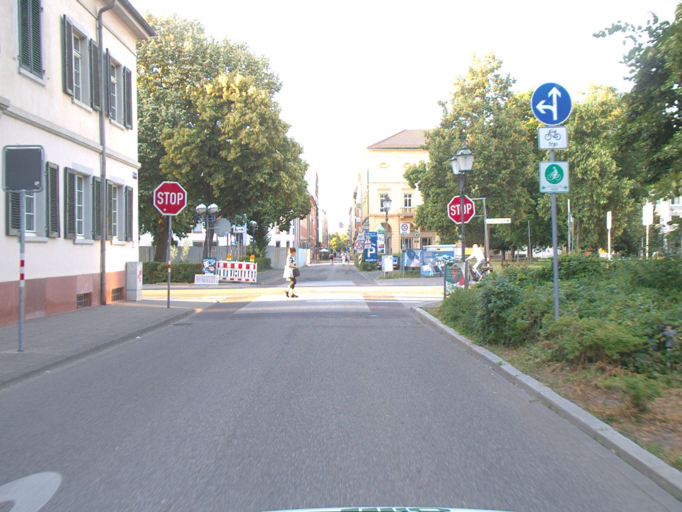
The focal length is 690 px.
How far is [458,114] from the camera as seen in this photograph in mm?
49387

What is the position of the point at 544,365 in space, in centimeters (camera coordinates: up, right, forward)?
(-132, 258, 865)

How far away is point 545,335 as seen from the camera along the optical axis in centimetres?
921

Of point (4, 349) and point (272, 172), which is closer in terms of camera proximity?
point (4, 349)

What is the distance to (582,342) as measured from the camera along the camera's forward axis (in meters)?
7.75

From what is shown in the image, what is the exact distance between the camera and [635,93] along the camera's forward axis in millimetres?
12158

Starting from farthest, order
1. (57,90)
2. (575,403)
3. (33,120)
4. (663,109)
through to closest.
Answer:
(57,90)
(33,120)
(663,109)
(575,403)

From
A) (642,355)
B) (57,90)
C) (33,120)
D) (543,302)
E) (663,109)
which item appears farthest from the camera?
(57,90)

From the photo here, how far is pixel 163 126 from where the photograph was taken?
118ft

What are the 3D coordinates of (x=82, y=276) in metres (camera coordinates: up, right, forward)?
(-0.50, -6.58, 17.76)

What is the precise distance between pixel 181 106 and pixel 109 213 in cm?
1900

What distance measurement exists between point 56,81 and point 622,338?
546 inches

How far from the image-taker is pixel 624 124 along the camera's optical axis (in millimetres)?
12321

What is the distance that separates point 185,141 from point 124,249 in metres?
15.1

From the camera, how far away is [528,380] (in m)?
8.03

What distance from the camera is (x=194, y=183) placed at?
44355 mm

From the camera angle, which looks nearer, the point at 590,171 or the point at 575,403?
the point at 575,403

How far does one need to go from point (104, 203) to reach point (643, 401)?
16.2 m

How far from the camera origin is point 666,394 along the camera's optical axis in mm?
6668

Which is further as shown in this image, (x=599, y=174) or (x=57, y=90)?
(x=599, y=174)

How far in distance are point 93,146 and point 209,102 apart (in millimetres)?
18592

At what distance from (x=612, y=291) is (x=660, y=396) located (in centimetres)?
511

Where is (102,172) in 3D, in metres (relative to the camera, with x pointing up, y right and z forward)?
(2.21, -6.58, 19.21)
